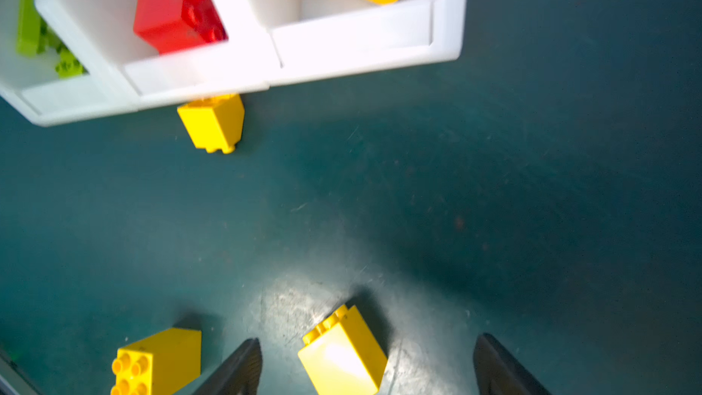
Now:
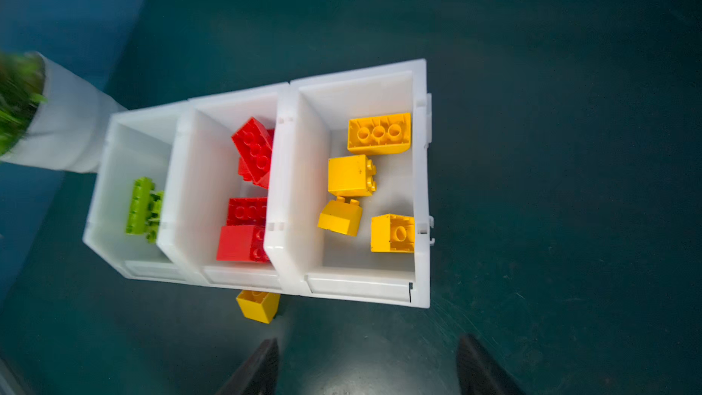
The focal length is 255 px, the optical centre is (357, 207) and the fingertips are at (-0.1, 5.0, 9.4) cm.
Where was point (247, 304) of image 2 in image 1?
[194, 117]
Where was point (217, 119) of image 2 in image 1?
out of view
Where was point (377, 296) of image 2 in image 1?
[381, 46]
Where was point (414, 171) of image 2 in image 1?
out of view
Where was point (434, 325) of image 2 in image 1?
[462, 109]
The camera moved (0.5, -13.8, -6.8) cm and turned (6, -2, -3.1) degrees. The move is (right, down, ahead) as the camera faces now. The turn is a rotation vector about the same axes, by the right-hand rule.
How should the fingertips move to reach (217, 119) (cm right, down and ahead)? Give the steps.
Match in image 1: out of view, so can't triangulate
Depth ≈ 26.8 cm
Right of the camera ≈ -14.8 cm
Down from the camera ≈ -8.6 cm
Offset = (right, down, depth) - fingertips = (-14.8, -8.6, 26.8) - (-0.1, 5.0, 9.4) = (-14.7, -13.6, 17.4) cm
Is that point where the fingertips would close? no
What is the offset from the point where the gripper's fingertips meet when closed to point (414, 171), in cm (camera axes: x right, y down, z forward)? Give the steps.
Match in image 1: out of view, so can't triangulate
Depth ≈ 18.2 cm
Right of the camera ≈ 4.1 cm
Down from the camera ≈ -2.4 cm
Offset = (right, down, depth) - fingertips = (4.1, -2.4, 18.2) - (-0.1, 5.0, 9.4) = (4.2, -7.4, 8.8) cm
Is that point where the fingertips would close? no
